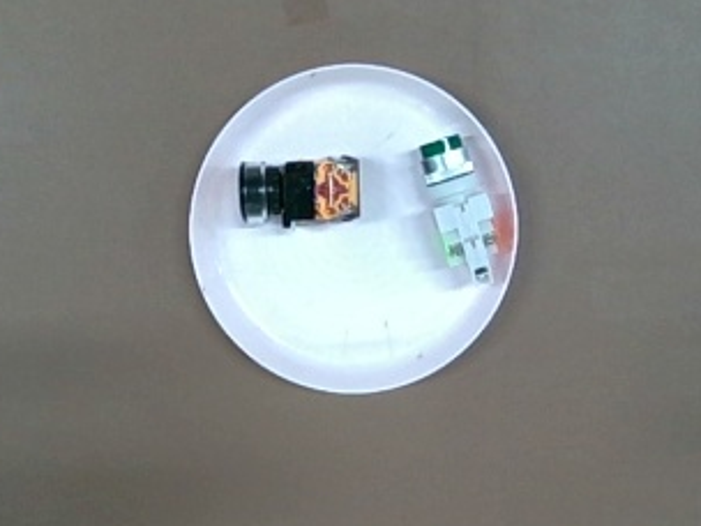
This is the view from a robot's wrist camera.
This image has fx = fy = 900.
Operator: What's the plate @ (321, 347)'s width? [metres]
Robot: I'd put it at 0.185 m.
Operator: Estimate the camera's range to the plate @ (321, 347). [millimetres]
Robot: Close to 524 mm.
